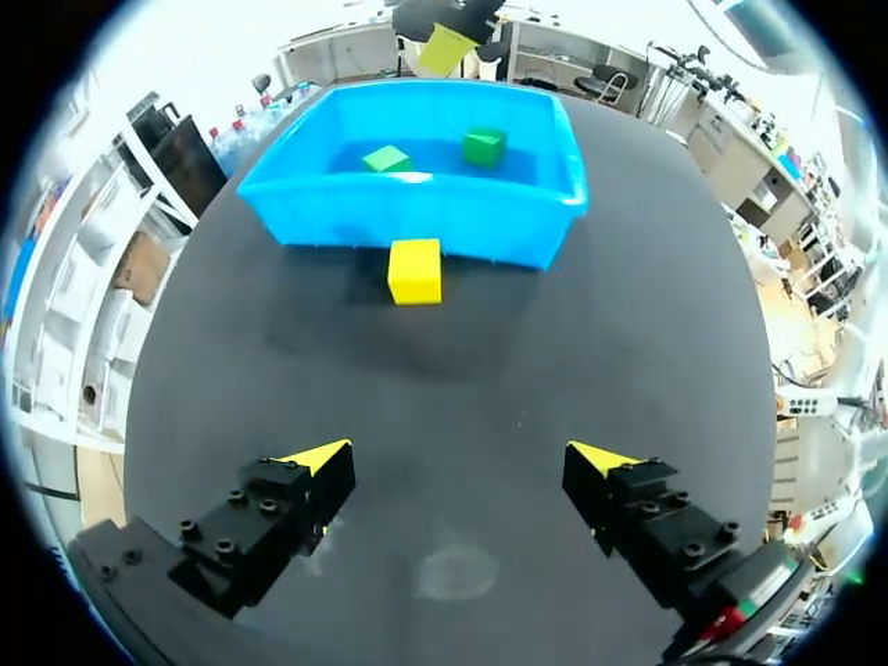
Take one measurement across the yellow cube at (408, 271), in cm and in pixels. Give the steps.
Physical size ≈ 3.0 cm
Endpoints: (389, 271), (440, 271)
Apparent size = 440 − 389 = 51 px
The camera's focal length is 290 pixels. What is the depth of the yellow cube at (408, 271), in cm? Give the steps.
Distance = focal length × physical size / apparent size = 290 × 3.0 / 51 = 17.1 cm
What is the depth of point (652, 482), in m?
0.06
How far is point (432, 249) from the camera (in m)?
0.17
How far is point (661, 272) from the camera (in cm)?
21.1
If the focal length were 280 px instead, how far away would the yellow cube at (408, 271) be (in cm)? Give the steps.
Distance = focal length × physical size / apparent size = 280 × 3.0 / 51 = 16.5 cm
